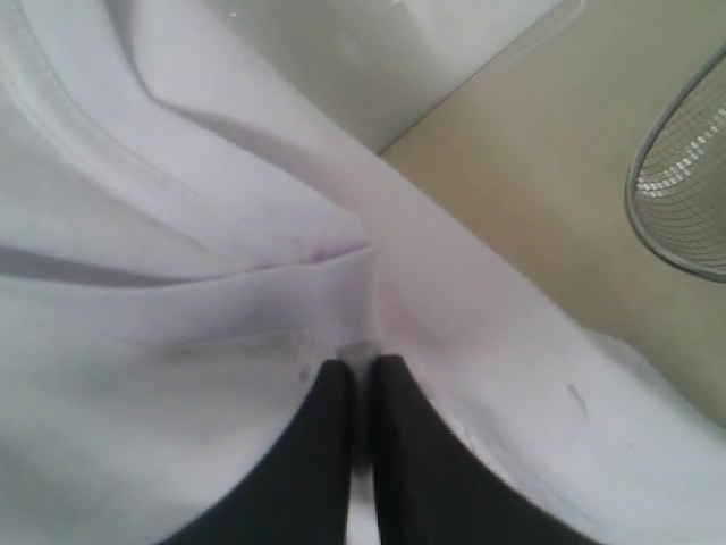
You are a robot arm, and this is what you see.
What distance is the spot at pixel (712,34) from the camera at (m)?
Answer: 0.512 m
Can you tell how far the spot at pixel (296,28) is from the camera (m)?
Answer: 0.701 m
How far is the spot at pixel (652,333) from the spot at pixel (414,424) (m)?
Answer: 0.332 m
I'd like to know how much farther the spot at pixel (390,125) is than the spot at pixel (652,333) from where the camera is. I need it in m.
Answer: 0.453 m
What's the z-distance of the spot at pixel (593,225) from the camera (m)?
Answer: 0.461 m
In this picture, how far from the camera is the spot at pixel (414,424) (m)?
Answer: 0.088 m
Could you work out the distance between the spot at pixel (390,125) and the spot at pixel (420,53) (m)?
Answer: 0.108 m
